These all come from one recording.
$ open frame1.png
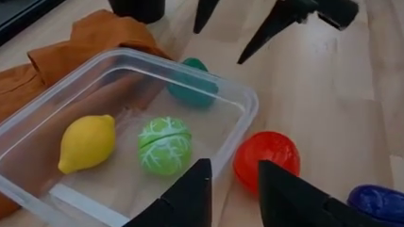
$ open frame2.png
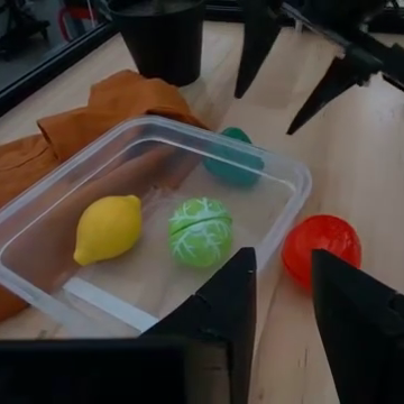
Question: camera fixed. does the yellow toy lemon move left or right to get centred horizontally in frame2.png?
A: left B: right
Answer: B

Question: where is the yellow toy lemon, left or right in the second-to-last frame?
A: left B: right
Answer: A

